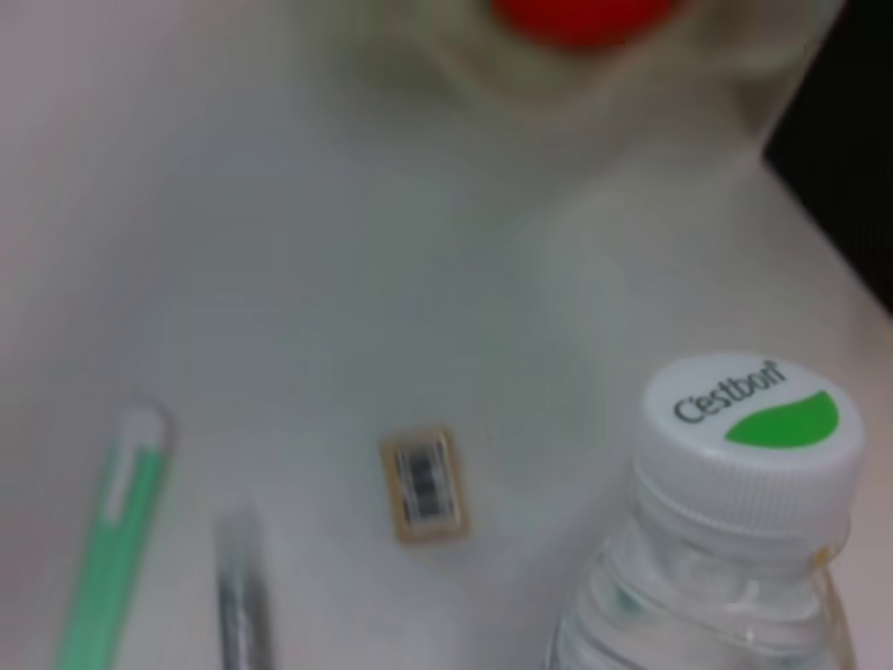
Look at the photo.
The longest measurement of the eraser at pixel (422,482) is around 0.03 m.
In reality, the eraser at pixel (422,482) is 0.02 m wide.
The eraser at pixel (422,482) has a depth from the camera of 0.27 m.
